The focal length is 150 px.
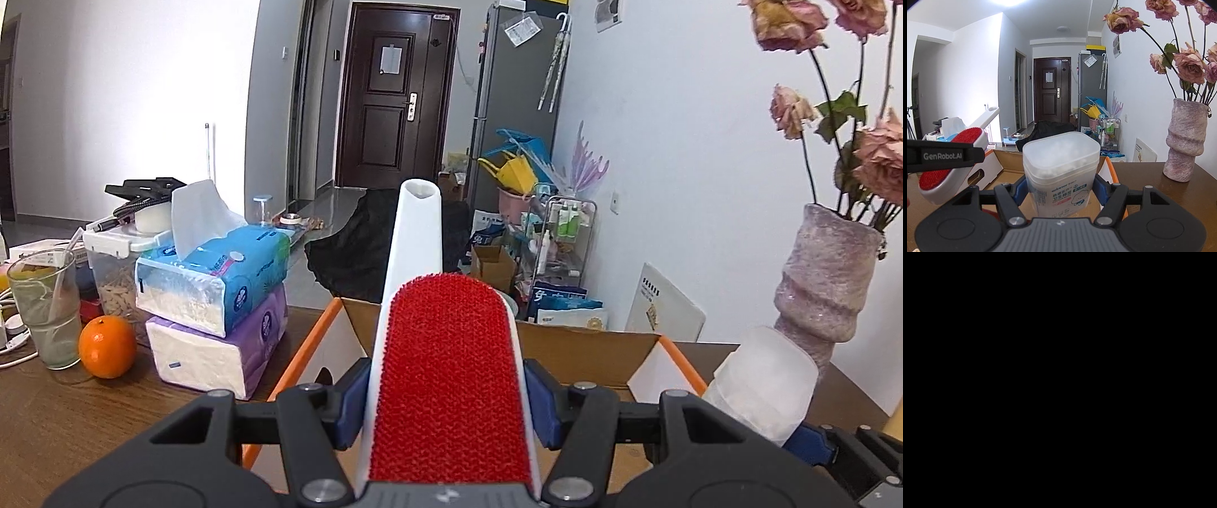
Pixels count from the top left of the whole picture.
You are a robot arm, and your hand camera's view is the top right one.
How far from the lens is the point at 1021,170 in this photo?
403 mm

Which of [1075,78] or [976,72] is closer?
[976,72]

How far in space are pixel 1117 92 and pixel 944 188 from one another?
2215 millimetres

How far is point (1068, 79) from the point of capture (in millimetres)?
4434

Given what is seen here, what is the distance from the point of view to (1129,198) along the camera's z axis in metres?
0.080

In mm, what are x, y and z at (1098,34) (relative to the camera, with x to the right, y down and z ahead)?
(862, -2254, 3060)

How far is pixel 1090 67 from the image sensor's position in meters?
2.710

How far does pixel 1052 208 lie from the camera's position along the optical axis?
0.104m

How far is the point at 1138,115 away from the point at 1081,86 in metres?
1.690

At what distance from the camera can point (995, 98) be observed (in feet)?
8.220

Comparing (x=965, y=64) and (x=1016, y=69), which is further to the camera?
(x=1016, y=69)

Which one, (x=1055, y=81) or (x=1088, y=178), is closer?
(x=1088, y=178)

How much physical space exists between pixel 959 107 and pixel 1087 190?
3294 millimetres

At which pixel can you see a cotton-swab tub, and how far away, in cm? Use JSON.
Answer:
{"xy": [1061, 175], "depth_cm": 9.4}

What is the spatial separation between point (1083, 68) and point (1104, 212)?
294.2 cm

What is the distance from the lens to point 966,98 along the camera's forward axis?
2527 millimetres

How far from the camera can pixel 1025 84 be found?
12.664 ft

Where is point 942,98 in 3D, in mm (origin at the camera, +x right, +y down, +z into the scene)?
(-2735, -711, 2577)
